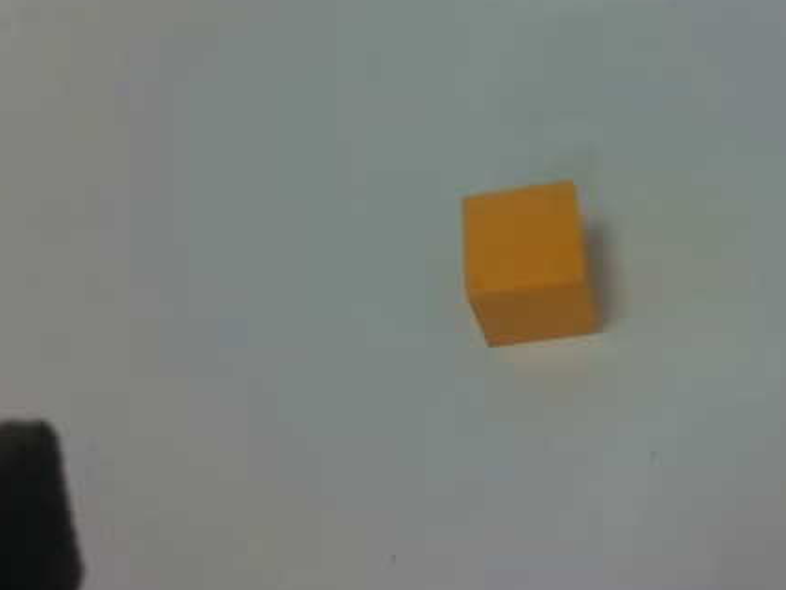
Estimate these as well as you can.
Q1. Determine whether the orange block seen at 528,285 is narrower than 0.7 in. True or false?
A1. False

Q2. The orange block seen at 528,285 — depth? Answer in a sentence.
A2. The camera sees the orange block seen at 528,285 at a depth of 31.9 cm.

